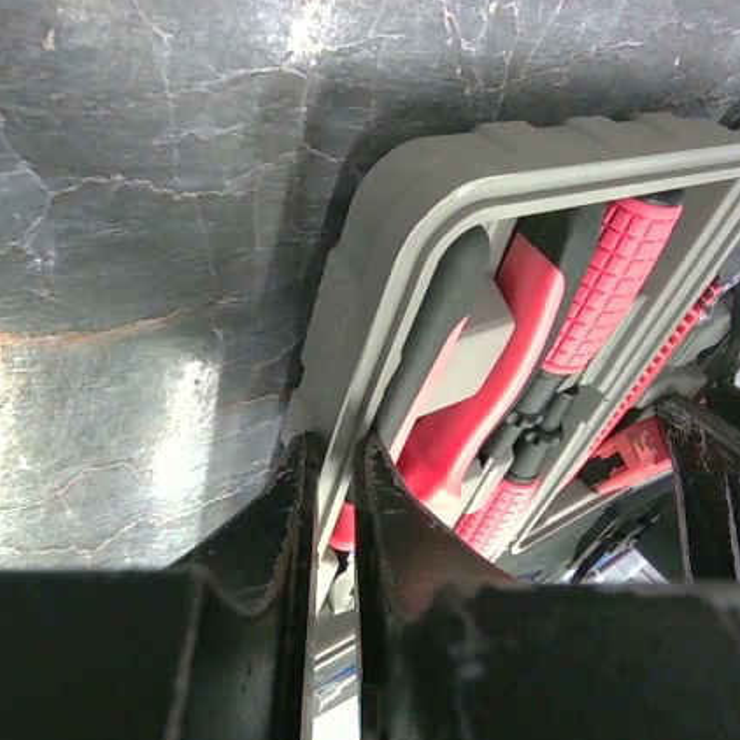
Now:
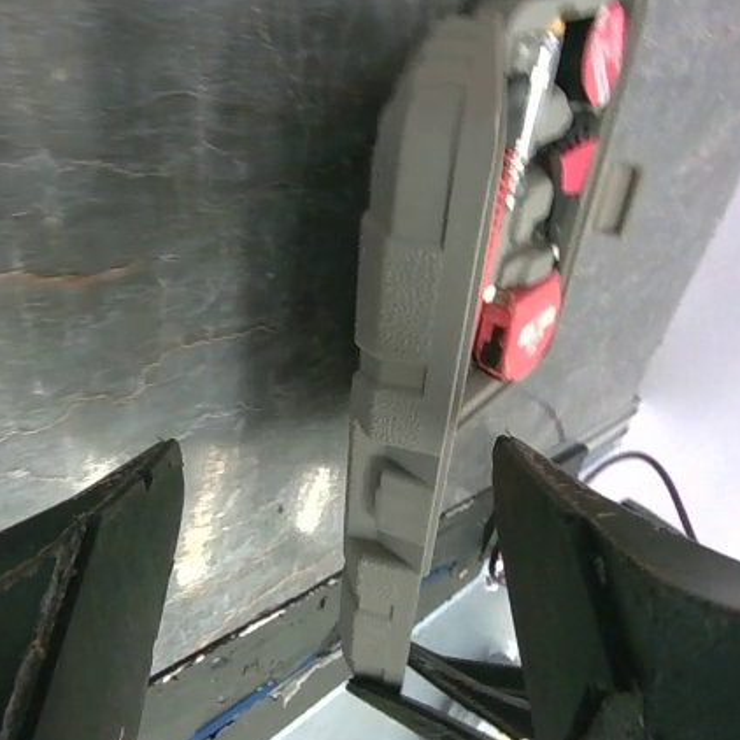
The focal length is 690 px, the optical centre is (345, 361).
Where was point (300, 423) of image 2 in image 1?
hidden
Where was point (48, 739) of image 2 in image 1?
on the gripper
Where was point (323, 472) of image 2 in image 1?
hidden
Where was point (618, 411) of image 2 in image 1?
out of view
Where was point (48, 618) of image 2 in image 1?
on the gripper
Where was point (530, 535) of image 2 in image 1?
on the gripper
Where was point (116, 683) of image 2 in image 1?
on the gripper
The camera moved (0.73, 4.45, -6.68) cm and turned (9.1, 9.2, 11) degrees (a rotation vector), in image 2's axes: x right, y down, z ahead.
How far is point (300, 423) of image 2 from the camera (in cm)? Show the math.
In image 1: hidden, so can't triangulate
Depth by eye ≈ 28.4 cm
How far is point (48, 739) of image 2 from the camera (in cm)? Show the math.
In image 1: it moves with the camera, so can't triangulate
Depth by eye ≈ 8.0 cm
